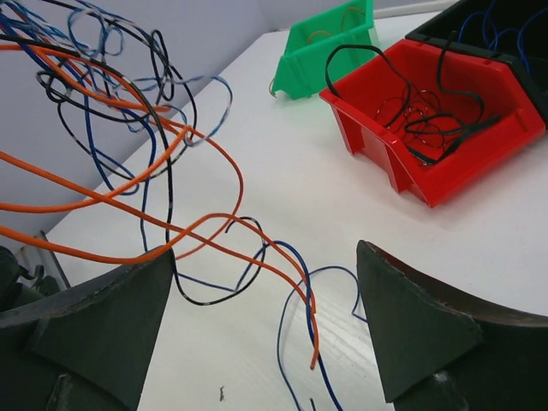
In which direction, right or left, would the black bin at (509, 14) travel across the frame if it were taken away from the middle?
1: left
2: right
2

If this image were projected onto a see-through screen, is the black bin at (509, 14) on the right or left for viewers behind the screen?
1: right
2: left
2

